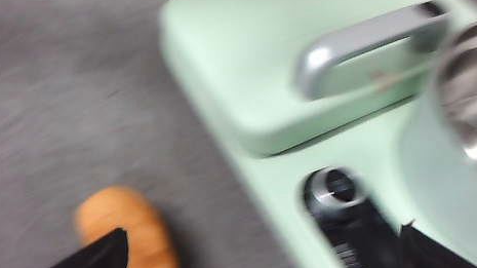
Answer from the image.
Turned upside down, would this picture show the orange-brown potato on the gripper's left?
no

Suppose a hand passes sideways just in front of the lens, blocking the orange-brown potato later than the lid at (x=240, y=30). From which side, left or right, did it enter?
right

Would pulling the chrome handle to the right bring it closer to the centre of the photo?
no

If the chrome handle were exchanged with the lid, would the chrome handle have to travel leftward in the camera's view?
yes

